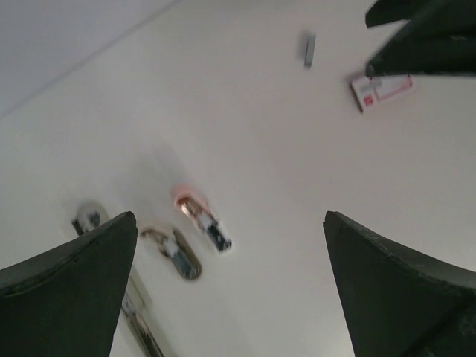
1. left or right of the jaws: the small red-and-white box at (381, 89)
Tell me briefly.
The lateral correction needed for the small red-and-white box at (381, 89) is to the right.
2. Give me the range from the camera to the small red-and-white box at (381, 89). Tell me briefly.
The distance from the camera to the small red-and-white box at (381, 89) is 14.8 inches.
